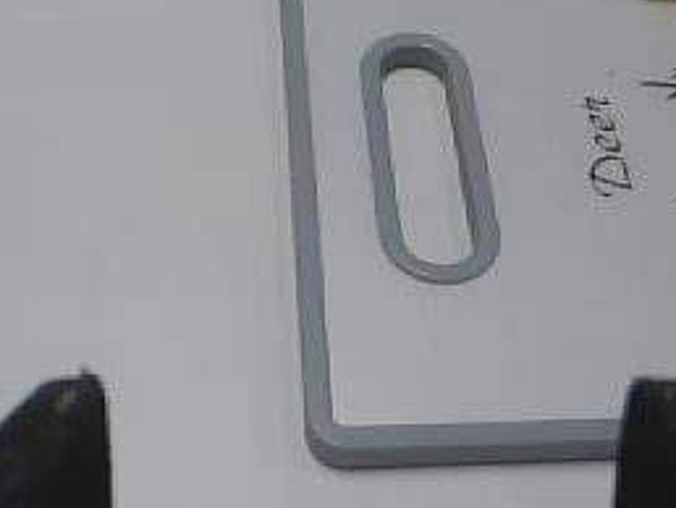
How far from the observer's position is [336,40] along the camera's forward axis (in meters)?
0.48

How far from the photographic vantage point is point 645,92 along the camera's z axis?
1.532 feet

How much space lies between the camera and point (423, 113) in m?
0.46

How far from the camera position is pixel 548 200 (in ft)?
1.43

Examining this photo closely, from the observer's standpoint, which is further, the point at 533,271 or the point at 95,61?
the point at 95,61

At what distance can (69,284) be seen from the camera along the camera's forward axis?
1.352 feet

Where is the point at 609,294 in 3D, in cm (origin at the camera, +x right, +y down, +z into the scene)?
(8.7, 1.3, 41.5)

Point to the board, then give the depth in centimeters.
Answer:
[334, 202], 43.1 centimeters

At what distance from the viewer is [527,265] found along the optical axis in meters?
0.42

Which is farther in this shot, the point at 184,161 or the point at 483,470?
the point at 184,161

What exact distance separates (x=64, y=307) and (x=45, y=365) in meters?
0.02

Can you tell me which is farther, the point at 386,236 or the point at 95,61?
the point at 95,61

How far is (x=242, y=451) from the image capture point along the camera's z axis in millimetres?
381

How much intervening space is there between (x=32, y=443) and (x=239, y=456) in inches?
11.04

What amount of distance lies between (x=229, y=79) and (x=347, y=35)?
0.159ft

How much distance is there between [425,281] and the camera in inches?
16.32

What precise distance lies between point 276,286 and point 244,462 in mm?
61

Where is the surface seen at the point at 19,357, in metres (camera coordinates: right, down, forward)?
(-0.097, 0.031, 0.396)
